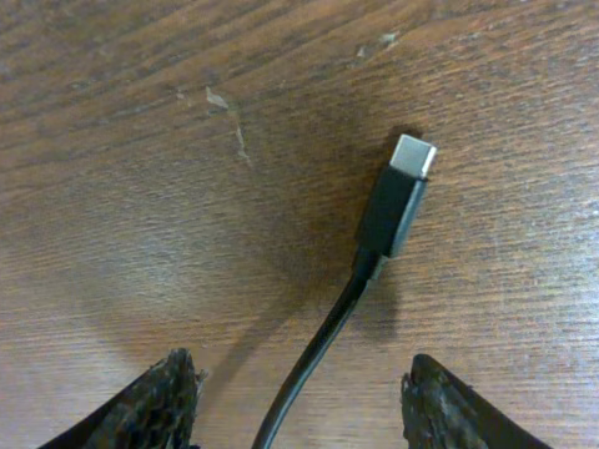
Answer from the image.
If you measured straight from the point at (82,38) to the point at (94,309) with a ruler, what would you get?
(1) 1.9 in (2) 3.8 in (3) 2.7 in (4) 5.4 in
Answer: 2
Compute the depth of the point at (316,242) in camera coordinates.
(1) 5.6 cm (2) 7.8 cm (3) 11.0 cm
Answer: 3
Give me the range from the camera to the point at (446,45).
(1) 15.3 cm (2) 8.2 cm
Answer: 2
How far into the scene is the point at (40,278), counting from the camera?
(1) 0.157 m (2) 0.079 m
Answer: 1
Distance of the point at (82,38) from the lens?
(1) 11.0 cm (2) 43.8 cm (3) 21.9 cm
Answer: 1
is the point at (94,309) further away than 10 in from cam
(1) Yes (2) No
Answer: 2
